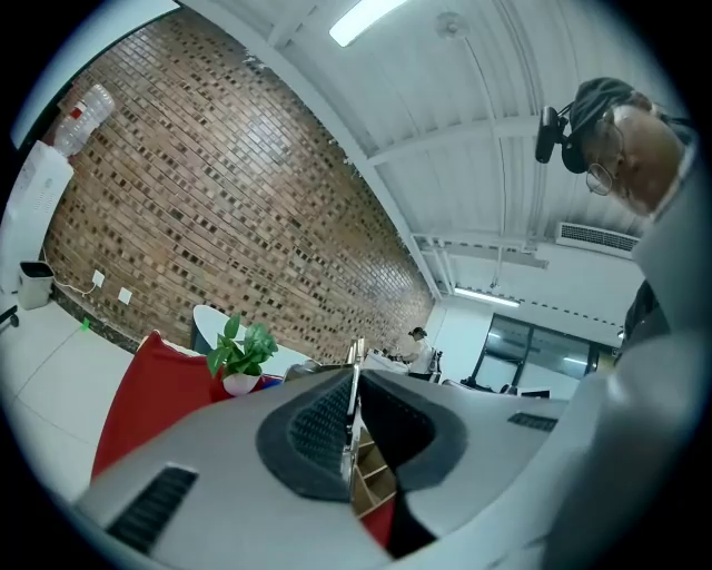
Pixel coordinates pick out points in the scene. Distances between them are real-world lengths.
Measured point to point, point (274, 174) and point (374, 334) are 2.74 metres apart.
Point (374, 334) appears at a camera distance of 2.93 metres.
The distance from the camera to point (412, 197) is 2.60 metres.
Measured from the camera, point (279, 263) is 1.56 metres away.
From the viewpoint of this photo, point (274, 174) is 1.32 metres away.
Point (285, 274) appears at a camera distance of 1.62 metres.
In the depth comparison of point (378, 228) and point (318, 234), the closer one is point (318, 234).
